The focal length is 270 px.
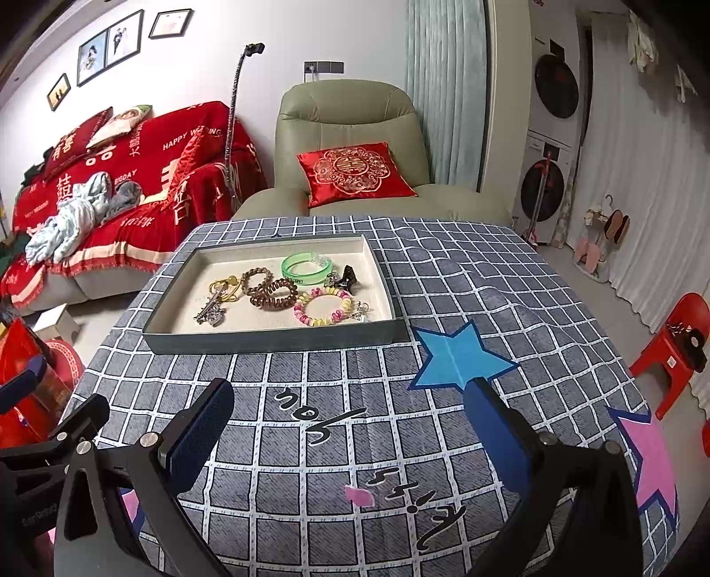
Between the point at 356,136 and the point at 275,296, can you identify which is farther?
the point at 356,136

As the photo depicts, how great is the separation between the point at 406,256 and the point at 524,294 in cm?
20.7

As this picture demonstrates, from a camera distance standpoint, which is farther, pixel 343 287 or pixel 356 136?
pixel 356 136

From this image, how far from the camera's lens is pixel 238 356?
274mm

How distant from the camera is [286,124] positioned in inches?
43.97

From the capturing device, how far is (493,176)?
1.115m

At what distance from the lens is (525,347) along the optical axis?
280 millimetres

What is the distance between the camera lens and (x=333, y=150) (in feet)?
3.467

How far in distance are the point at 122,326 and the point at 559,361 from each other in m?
0.596

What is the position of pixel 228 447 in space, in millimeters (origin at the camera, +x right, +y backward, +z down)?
(-102, -194, 123)

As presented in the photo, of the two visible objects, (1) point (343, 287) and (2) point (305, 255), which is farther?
(2) point (305, 255)

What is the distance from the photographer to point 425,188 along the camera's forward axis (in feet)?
3.470

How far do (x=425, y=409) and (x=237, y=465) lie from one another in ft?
0.562

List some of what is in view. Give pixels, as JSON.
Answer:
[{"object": "soft coil tie", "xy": [274, 294]}, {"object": "rigid green bangle", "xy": [307, 267]}]

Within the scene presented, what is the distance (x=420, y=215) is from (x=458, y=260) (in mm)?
449

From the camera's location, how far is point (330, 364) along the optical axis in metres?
0.271

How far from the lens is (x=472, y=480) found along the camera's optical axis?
16.9 centimetres

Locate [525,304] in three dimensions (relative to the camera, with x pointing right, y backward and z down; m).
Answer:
(0.264, -0.344, 0.002)
